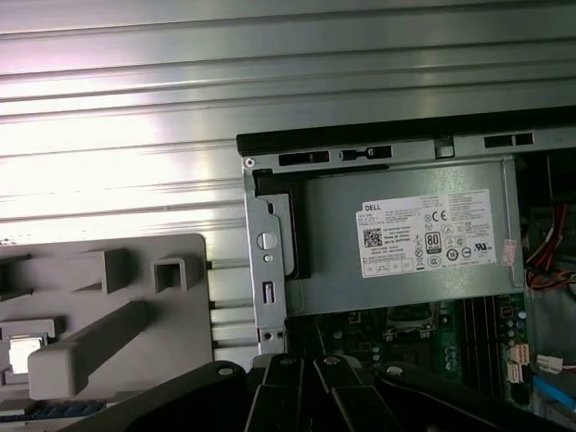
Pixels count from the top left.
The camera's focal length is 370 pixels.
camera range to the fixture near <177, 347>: 36 cm
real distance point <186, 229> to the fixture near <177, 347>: 12 cm
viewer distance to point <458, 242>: 21 cm
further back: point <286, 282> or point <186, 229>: point <186, 229>
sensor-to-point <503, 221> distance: 21 cm
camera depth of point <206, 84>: 36 cm
